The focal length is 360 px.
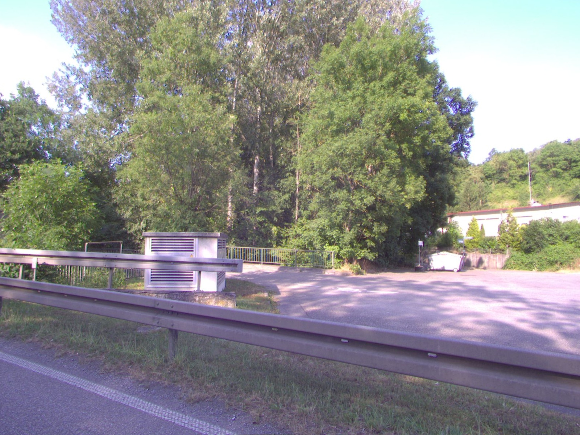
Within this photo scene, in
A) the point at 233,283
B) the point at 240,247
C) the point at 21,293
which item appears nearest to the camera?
the point at 21,293

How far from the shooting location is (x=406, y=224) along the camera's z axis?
1055 inches

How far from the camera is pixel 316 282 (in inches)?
646

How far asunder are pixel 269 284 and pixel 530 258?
118 feet

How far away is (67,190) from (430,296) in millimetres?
15018

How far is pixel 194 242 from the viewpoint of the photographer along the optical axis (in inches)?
385

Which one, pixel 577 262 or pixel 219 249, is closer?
pixel 219 249

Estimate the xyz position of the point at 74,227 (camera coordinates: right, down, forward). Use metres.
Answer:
(-9.42, 0.41, 14.95)

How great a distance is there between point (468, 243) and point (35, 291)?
161 feet

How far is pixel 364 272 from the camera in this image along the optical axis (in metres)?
20.1

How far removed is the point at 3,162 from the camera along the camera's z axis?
20.4 meters

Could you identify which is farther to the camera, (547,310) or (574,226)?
(574,226)

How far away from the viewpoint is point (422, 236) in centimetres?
2963

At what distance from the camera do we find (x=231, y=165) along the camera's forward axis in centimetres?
1320

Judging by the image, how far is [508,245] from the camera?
137 feet

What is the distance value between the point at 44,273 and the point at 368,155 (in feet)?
56.7

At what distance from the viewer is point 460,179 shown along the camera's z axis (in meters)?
26.3

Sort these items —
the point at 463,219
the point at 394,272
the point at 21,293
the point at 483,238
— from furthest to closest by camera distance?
the point at 463,219, the point at 483,238, the point at 394,272, the point at 21,293

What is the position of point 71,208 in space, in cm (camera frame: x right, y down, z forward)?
(-952, -39, 1492)

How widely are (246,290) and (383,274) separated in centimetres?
1187

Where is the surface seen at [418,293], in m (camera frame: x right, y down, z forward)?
(4.92, 2.81, 13.99)

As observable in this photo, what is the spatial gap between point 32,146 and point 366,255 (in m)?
21.7

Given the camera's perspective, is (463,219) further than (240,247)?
Yes
